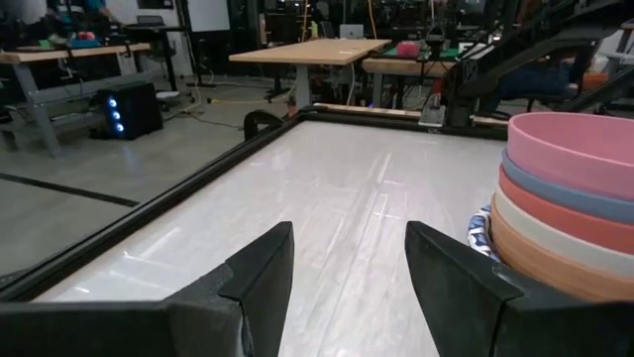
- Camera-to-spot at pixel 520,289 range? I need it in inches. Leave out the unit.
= 2.4
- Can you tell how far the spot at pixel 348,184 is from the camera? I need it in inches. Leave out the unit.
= 19.8
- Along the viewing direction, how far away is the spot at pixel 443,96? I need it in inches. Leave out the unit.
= 27.6
